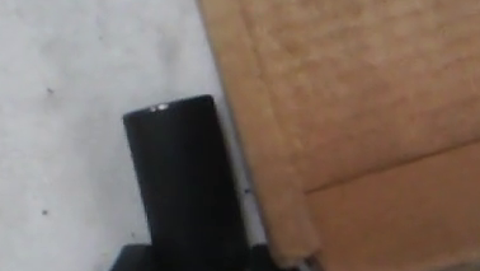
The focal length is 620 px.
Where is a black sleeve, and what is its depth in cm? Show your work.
Location: (184, 182)
Edge pixels: (144, 204), (235, 184)
Span in pixels = sqrt((235 - 144)**2 + (204 - 184)**2) = 93 px
True span ~ 1.8 cm
Distance from the camera = focal length * true span / span in pixels = 620 * 1.8 / 93 = 12.0 cm
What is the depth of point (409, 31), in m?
0.126
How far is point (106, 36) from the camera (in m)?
0.122
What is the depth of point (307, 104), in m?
0.124
